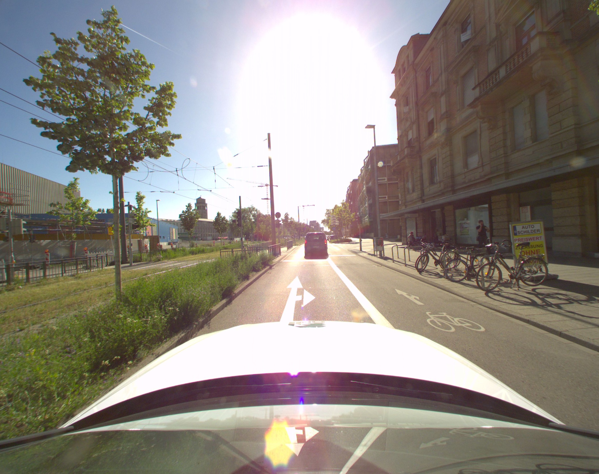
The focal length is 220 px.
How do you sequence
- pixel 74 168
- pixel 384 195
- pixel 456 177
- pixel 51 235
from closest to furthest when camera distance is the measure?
1. pixel 74 168
2. pixel 456 177
3. pixel 51 235
4. pixel 384 195

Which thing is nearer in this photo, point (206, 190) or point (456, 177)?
point (456, 177)

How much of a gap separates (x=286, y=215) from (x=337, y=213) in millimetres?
14328

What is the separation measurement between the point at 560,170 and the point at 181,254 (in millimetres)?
27549

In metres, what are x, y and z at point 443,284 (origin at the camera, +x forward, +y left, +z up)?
(6.47, -4.04, -1.38)

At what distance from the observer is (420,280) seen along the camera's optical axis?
288 inches

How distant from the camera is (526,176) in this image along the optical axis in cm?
914

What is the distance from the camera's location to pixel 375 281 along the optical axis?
728cm

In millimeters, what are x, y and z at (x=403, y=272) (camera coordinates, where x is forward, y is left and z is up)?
(8724, -3872, -1427)

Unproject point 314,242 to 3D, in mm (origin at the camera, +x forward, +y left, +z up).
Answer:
(16924, -809, -483)

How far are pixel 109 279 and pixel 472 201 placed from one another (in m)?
19.9

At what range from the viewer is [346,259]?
14245 millimetres

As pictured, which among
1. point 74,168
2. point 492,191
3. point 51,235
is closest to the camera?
point 74,168

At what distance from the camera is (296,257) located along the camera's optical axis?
15383 mm

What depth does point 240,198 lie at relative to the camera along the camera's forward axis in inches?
628

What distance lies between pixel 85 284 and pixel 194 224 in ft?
62.8

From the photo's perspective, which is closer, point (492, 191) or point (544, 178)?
point (544, 178)

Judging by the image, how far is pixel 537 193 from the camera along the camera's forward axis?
10.8m

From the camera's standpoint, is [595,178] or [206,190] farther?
[206,190]

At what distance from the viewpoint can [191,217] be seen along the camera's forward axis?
87.1 feet

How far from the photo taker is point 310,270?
9.98m

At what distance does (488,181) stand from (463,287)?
1080 centimetres

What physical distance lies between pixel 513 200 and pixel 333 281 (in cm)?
1143
